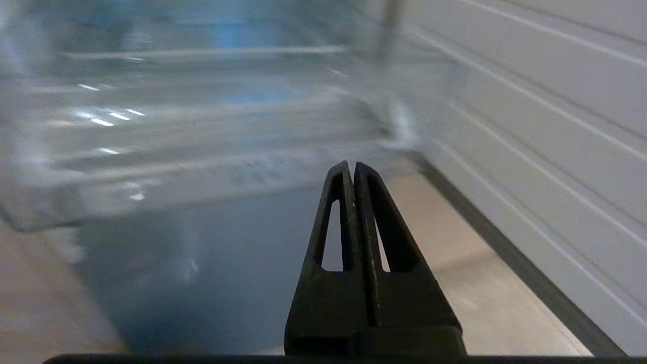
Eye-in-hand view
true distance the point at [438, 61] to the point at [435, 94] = 4 centimeters
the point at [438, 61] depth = 39 centimeters
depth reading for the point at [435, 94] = 41 centimeters
